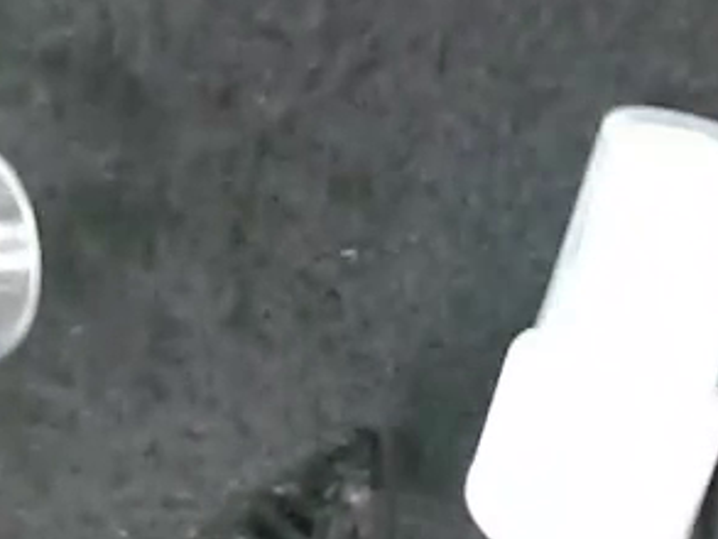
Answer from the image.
Say whether point (405,224) is located less than 210 mm from the camera that shot this.
Yes.
What's the depth to point (410,278)? Reply in plain English.
The distance between the camera and point (410,278) comes out to 112 mm.
What's the 3D distance point (496,393) to point (410,278)? Reply in plain English.
From point (496,393) to point (410,278) it is 16 mm.
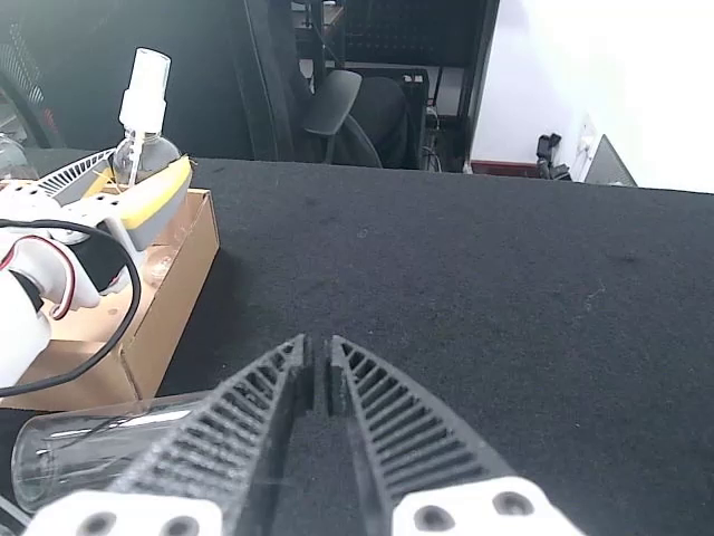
Say whether point (610,470) is located less than 200 mm from the camera that shot this.
No.
What's the depth to point (515,68)? Reply in plain English.
The distance between the camera and point (515,68) comes out to 1510 mm.
What's the 3D distance point (610,470) to point (39,449)? Reply in plain English.
From point (610,470) to point (39,449) it is 272 mm.
